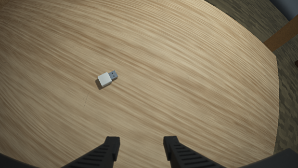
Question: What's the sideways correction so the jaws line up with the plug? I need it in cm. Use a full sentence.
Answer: In the left-right direction, the plug is displaced from the claw by 5.1 centimeters left.

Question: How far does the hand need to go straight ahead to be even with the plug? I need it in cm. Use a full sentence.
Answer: Looking down the gripper's axis, the fingertips are behind the plug by 11.6 centimeters.

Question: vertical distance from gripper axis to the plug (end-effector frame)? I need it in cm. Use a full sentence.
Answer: In end-effector coordinates, the vertical delta from the gripper's pointing axis to the plug is 3.5 centimeters up.

